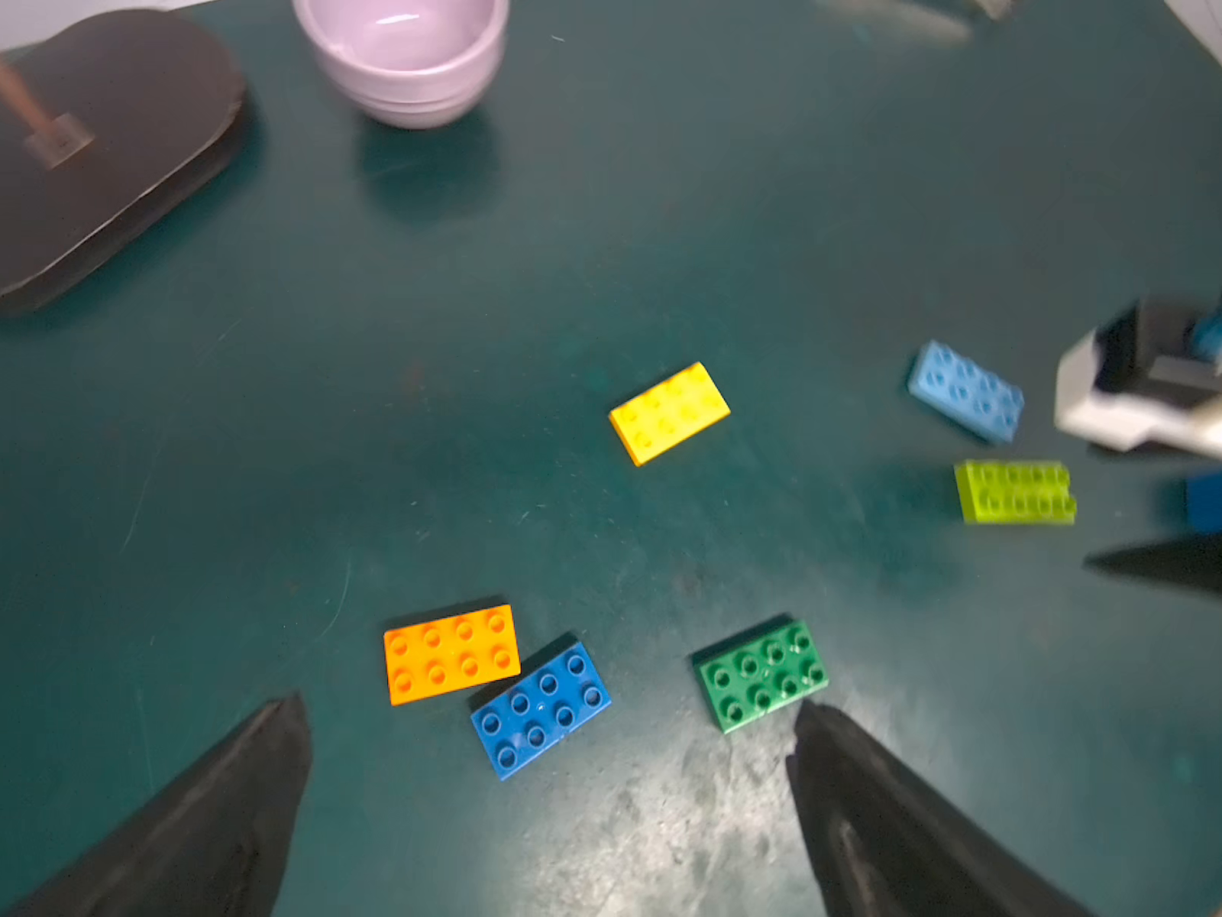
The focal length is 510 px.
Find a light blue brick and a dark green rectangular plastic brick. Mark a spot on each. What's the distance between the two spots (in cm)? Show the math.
Light blue brick: pixel (953, 383), depth ~ 32.0 cm
Dark green rectangular plastic brick: pixel (765, 673), depth ~ 26.7 cm
Difference in the image plane ~ 20.3 cm
Depth difference = 32.0 - 26.7 = 5.3 cm
Total distance = sqrt(difference in the image plane**2 + depth difference**2) = sqrt(20.3**2 + 5.3**2) = 21.0 cm
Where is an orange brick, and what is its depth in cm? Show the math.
Location: (449, 654)
Edge pixels: (387, 669), (515, 639)
Size in the image = sqrt((515 - 387)**2 + (669 - 639)**2) = 131 px
Actual size ~ 6.5 cm
Depth = focal length * actual size / size in the image = 510 * 6.5 / 131 = 25.3 cm
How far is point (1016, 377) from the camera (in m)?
0.337
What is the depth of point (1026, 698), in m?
0.284
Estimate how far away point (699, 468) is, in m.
0.298
